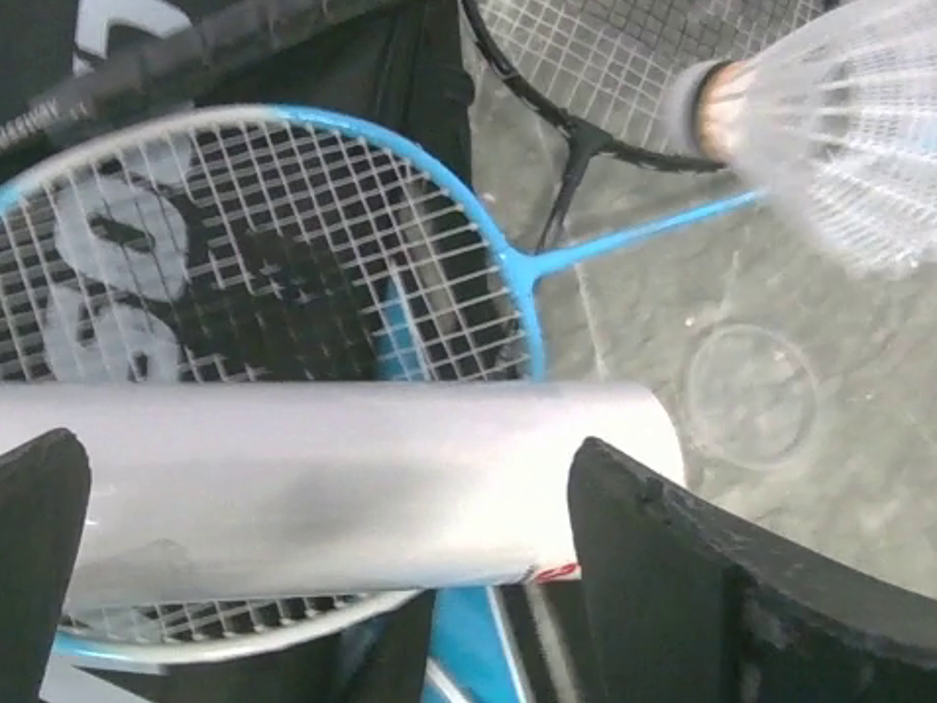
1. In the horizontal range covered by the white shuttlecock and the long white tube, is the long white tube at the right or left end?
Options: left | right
left
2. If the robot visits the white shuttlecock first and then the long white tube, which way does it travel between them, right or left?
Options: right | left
left
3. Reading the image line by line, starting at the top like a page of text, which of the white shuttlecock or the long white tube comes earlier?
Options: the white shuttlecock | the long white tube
the white shuttlecock
